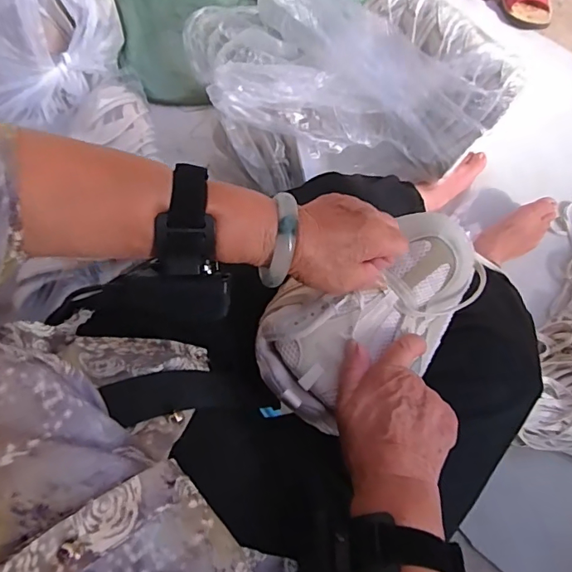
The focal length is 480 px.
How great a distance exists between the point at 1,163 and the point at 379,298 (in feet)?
0.90

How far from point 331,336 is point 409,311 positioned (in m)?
0.07

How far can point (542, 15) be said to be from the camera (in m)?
0.93

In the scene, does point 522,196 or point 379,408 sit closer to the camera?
point 379,408

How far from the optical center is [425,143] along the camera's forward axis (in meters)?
0.75

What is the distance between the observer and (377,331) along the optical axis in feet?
1.28

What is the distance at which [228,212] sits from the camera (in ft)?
1.01

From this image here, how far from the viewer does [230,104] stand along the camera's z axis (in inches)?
28.54

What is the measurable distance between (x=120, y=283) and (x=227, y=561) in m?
0.28

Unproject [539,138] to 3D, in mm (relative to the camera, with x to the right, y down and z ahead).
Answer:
(478, -279, 883)

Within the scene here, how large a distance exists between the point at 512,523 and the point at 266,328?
577 mm

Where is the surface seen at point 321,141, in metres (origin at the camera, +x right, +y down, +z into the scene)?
(0.057, -0.227, 0.758)

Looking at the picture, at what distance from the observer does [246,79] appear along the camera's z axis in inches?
28.64

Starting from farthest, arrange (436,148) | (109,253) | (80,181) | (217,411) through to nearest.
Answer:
(436,148) → (217,411) → (109,253) → (80,181)

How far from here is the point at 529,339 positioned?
0.49 m

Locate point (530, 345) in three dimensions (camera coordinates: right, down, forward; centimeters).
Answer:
(25.3, 6.1, 48.2)

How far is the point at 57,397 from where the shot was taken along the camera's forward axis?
0.746 ft

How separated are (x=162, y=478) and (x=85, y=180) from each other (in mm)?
169

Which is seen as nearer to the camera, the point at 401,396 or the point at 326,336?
the point at 401,396

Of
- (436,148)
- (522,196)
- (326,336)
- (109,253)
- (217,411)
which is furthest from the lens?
(522,196)

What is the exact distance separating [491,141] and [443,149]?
0.20m

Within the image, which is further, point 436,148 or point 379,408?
point 436,148

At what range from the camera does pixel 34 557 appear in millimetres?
177
